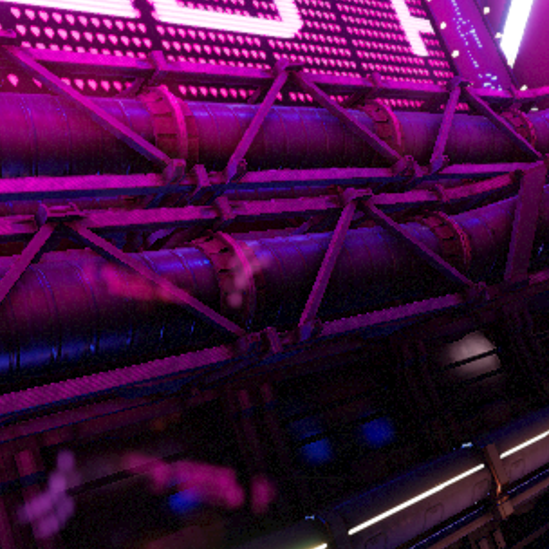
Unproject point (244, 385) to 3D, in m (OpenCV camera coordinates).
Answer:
(-0.63, 2.22, 11.28)

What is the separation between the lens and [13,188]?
670cm

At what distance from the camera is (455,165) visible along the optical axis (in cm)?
1310

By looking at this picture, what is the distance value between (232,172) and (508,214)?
6.17 meters

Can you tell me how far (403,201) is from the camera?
1083 cm

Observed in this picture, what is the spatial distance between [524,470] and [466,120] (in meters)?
8.10

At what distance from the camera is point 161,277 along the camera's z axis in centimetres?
681

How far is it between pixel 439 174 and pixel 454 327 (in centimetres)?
563

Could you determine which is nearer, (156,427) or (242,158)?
(242,158)

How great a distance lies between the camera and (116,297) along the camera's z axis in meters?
6.71

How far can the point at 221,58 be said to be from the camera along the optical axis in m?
12.4

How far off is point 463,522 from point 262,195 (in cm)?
816

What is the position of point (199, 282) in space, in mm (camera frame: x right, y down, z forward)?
(-1018, 133, 7572)

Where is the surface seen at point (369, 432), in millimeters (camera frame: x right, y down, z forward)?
(2082, 3683, 13484)

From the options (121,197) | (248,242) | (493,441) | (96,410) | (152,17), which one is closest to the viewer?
(96,410)

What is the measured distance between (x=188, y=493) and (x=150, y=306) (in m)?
4.76

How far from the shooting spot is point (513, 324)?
17.8 meters

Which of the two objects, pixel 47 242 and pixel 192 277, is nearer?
pixel 47 242

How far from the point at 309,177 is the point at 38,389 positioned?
19.9ft

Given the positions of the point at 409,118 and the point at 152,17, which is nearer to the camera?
the point at 152,17

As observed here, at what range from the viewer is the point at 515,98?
1586 cm

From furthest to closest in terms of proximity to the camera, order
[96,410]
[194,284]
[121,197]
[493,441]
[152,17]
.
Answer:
[493,441] → [152,17] → [121,197] → [96,410] → [194,284]

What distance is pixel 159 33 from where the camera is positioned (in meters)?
11.6
